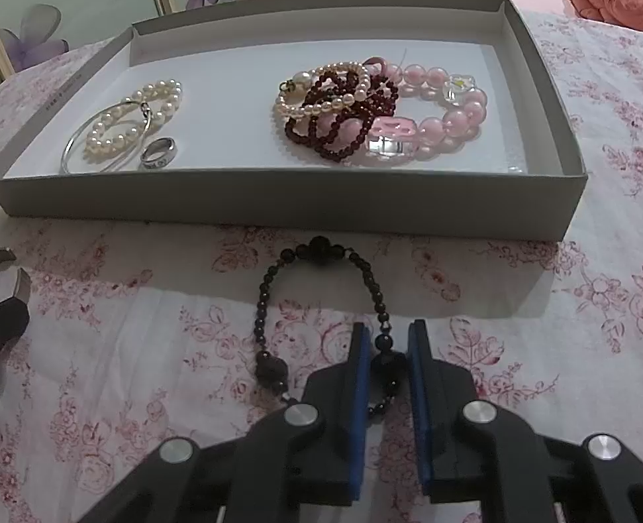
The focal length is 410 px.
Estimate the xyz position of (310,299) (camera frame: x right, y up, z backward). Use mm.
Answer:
(-4, -14, -146)

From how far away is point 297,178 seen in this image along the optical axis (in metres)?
0.137

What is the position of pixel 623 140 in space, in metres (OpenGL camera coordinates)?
(0.161, 0.065, -0.169)

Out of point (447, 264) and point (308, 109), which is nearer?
point (447, 264)

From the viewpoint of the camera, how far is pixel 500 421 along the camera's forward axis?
6.9cm

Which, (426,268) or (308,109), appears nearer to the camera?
(426,268)

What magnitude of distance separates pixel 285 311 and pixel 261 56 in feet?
0.695

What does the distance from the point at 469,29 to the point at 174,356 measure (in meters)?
0.277

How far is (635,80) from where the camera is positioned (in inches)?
7.92

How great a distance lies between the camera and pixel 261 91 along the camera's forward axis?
0.238 m

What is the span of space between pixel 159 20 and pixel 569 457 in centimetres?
40.2

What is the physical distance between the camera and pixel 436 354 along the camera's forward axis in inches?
4.95

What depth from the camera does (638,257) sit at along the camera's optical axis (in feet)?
0.421

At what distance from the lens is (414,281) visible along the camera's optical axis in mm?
143

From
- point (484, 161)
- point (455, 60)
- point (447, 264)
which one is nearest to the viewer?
point (447, 264)

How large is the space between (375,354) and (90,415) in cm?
11.2

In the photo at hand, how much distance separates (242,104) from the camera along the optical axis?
0.764 feet

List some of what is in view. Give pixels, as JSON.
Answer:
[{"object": "black beaded bracelet", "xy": [319, 309]}]
